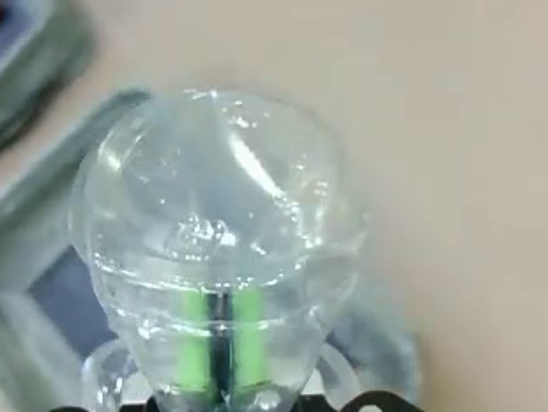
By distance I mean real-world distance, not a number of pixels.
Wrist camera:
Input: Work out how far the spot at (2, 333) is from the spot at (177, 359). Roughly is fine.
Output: Approx. 407 millimeters
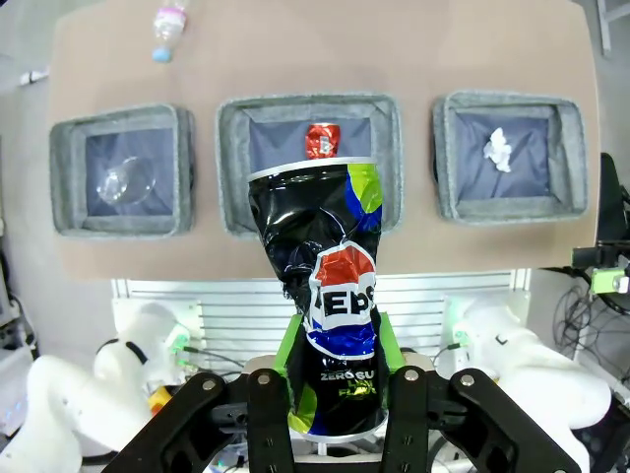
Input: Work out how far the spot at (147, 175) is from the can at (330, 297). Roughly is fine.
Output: Approx. 594 millimeters
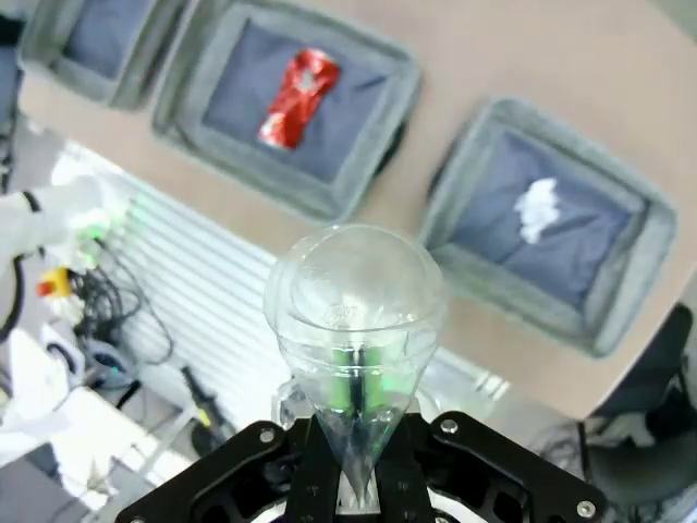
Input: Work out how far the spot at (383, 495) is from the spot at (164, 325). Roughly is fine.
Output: Approx. 811 millimeters
